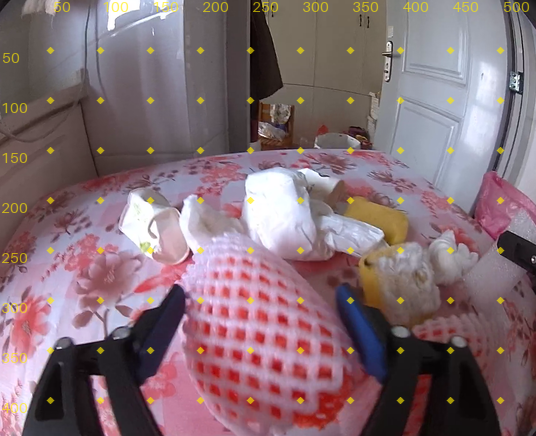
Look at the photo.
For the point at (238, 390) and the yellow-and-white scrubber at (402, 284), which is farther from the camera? The yellow-and-white scrubber at (402, 284).
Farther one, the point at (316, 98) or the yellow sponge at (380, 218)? The point at (316, 98).
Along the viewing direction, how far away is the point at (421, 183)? 35.9 cm.
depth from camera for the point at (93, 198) 28.6 cm.
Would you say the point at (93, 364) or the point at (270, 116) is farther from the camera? The point at (270, 116).
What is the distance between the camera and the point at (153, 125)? 38.9 cm.
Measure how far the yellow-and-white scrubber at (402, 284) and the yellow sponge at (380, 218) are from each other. 8.7 cm.
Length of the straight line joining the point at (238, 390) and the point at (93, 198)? 36.2 cm.
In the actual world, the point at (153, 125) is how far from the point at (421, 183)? 53.9 cm.
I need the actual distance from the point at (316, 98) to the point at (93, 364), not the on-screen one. 219.5 cm.
